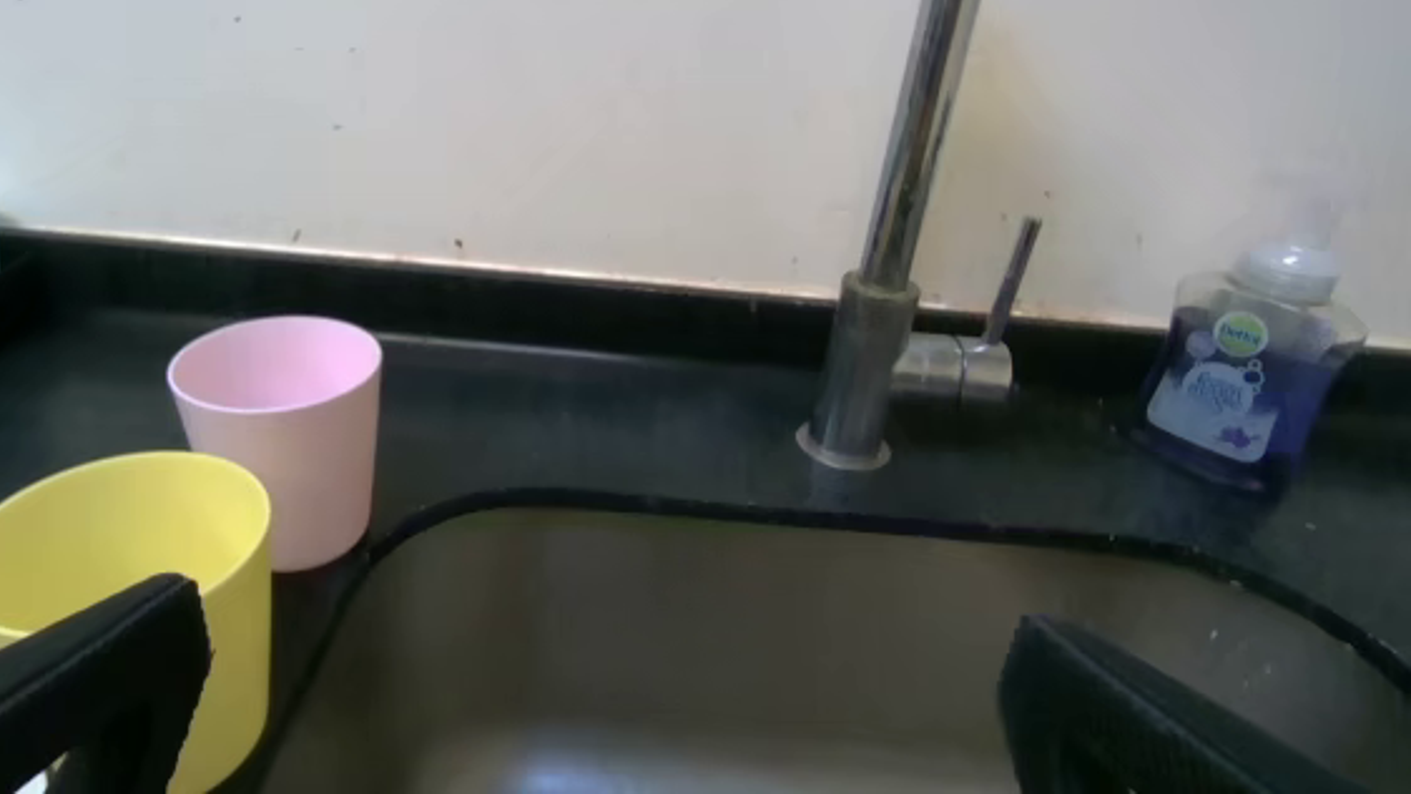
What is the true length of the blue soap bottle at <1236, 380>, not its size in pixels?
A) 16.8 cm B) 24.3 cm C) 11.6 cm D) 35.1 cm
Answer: C) 11.6 cm
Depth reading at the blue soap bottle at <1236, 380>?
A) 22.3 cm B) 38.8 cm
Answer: B) 38.8 cm
